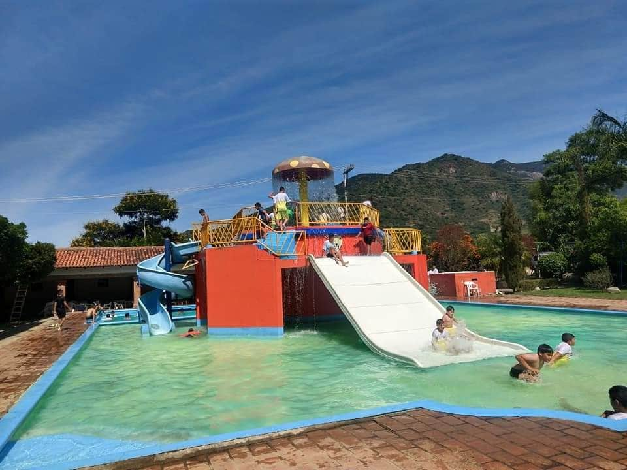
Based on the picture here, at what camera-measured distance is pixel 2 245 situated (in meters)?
16.0

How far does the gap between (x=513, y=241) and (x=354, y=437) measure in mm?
22959

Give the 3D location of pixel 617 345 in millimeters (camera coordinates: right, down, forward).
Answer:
(7021, 2557, 10258)

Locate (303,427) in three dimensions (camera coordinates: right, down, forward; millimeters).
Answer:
(-115, 2184, 5027)

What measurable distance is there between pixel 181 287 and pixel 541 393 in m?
12.5

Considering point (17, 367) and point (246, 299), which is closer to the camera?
point (17, 367)

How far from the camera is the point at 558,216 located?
1342 inches

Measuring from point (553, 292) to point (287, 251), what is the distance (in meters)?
14.5

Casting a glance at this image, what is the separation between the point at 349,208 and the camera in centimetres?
1548

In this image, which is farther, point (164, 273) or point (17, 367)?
point (164, 273)

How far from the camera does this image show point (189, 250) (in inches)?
684

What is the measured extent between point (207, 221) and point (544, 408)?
11.4m

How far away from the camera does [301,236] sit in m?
13.9

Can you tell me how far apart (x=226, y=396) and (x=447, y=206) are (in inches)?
2585

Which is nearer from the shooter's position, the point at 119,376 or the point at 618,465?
the point at 618,465

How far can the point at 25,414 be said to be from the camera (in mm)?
6367

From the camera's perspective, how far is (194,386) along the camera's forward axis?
27.5 ft

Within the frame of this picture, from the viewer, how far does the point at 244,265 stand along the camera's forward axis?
1350 cm

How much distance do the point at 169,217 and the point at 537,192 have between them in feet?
116

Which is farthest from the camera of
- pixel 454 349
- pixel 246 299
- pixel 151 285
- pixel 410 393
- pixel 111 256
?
pixel 111 256

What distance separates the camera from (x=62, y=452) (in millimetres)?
5523

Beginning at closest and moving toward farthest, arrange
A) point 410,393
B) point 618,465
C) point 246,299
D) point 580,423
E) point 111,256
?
point 618,465 → point 580,423 → point 410,393 → point 246,299 → point 111,256

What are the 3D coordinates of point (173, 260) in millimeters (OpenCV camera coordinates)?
(-5643, 1013, 17891)
